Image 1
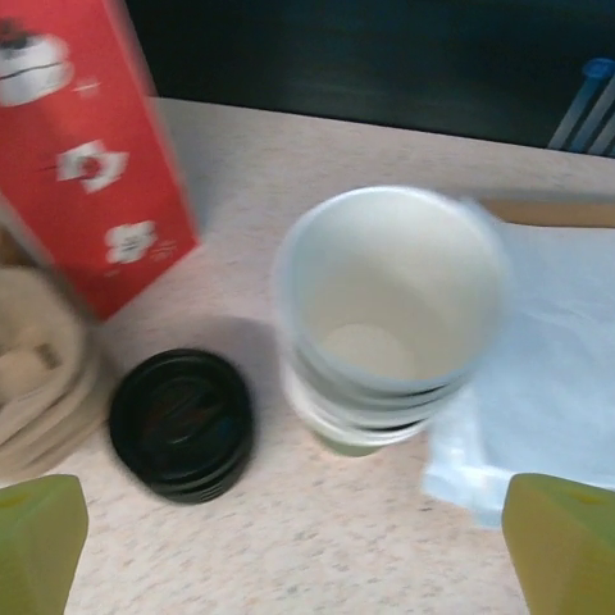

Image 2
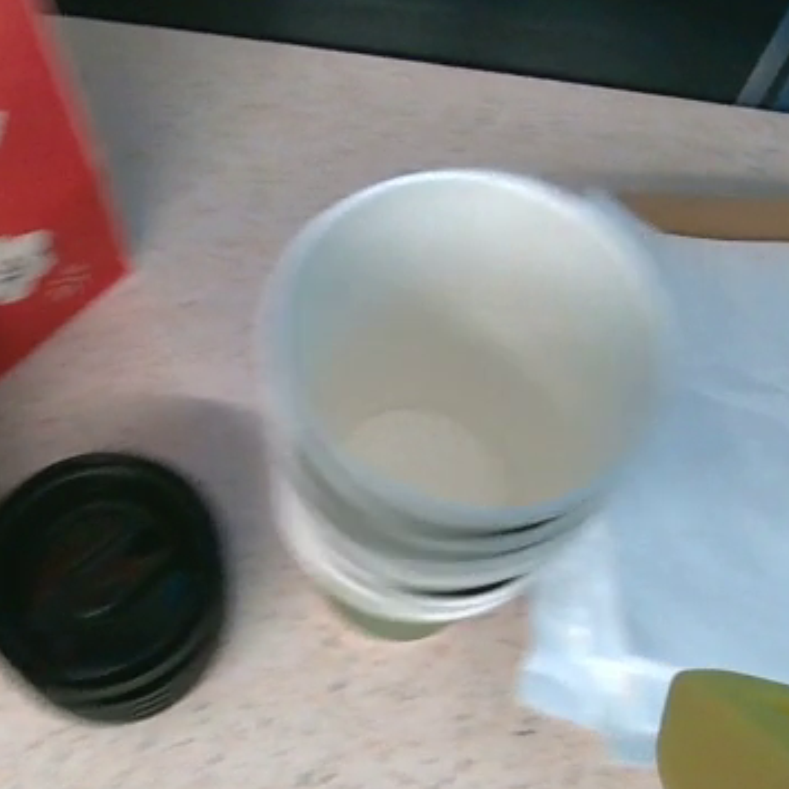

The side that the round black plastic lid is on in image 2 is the left.
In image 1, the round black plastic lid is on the left.
